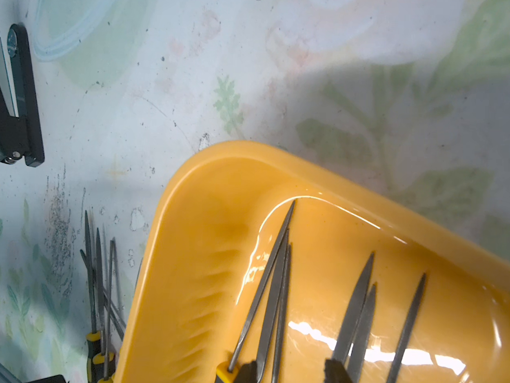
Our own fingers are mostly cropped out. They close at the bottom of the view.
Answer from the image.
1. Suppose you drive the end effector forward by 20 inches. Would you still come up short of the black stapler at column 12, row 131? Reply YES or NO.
NO
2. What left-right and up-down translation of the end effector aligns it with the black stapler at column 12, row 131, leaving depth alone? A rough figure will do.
12 inches left; 1 inch up
